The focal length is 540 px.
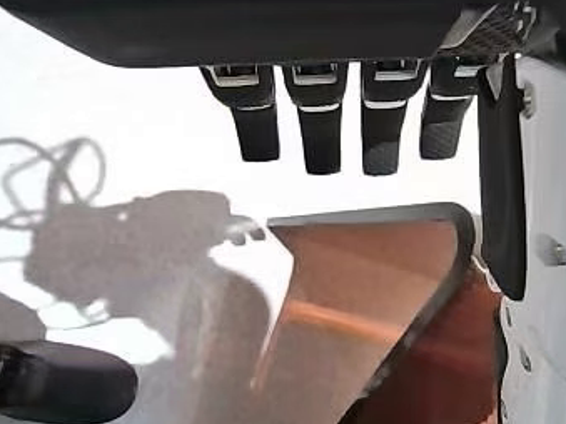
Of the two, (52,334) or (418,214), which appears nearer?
(418,214)

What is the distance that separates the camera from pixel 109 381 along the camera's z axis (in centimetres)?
46.9

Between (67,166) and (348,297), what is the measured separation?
307 mm

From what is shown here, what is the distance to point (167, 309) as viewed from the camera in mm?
523

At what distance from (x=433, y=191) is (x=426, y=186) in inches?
0.46

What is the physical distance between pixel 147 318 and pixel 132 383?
0.193 ft

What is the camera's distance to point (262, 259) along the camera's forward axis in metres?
0.564

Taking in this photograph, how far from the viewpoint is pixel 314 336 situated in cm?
56.8

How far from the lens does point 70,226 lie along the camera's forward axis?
50.9 centimetres

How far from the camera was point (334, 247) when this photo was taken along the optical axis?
594mm

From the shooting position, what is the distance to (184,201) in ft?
1.795

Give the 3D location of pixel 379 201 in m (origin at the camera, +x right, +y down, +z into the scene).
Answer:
(0.114, -0.013, 0.624)

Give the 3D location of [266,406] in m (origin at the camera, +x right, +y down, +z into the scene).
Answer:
(-0.015, 0.191, 0.539)

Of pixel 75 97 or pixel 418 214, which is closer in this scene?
pixel 418 214

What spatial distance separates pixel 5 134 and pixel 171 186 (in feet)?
0.476

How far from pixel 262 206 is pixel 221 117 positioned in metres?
0.102

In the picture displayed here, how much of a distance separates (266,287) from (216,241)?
0.070m

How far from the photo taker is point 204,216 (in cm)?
55.1

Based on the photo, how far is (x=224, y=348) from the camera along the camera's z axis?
0.535 metres

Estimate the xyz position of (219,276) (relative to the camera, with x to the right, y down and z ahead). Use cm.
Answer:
(-6.1, 6.3, 54.6)
